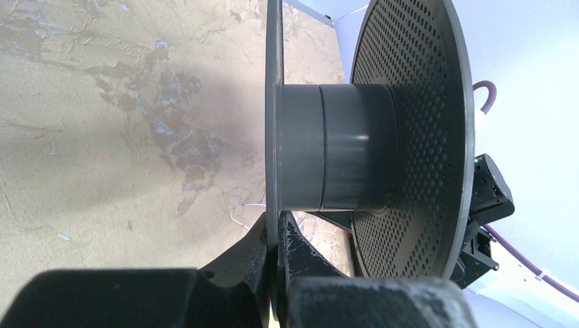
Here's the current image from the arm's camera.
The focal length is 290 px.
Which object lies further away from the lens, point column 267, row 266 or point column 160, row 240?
point column 160, row 240

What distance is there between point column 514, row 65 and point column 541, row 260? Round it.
Estimated: 0.44 m.

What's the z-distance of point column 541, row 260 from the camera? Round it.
Maybe 0.65 m.

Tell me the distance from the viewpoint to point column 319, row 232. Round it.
The depth is 0.57 m.

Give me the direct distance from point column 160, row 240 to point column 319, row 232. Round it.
That's roughly 0.33 m.

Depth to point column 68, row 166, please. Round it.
0.25 m.

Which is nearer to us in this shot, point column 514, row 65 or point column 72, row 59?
Closer: point column 72, row 59

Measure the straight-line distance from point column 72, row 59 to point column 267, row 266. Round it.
Straight line: 0.29 m.

